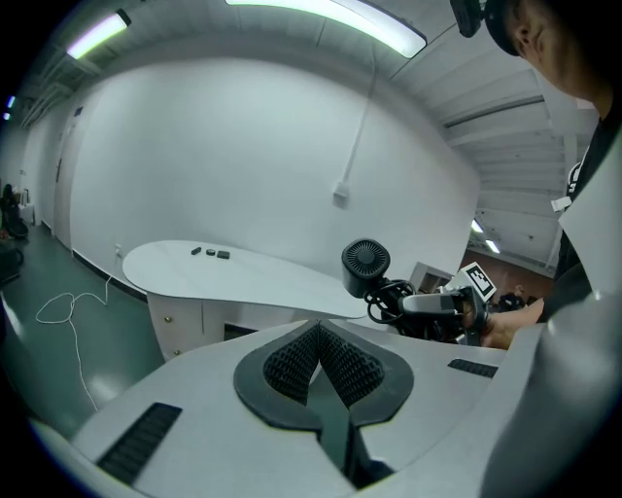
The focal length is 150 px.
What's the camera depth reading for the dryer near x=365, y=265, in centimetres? ~20.8 centimeters
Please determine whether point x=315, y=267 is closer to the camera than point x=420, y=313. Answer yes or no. no
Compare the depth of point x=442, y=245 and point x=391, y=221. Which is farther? point x=442, y=245
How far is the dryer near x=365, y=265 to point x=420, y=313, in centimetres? ~9.8 centimeters
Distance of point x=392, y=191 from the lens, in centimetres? ~105.8 centimeters
